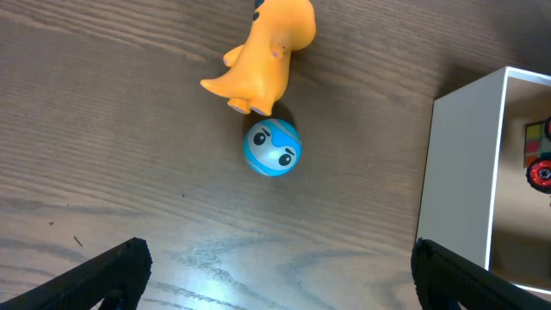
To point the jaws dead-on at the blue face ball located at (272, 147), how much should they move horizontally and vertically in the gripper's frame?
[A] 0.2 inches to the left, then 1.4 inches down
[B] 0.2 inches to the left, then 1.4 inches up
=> A
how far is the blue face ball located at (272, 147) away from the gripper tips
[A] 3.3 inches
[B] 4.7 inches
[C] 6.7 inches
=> C
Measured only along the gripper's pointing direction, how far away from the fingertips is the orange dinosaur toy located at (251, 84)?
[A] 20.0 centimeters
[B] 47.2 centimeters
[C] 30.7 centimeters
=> A
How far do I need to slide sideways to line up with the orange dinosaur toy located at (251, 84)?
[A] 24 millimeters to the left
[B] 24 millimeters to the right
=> A
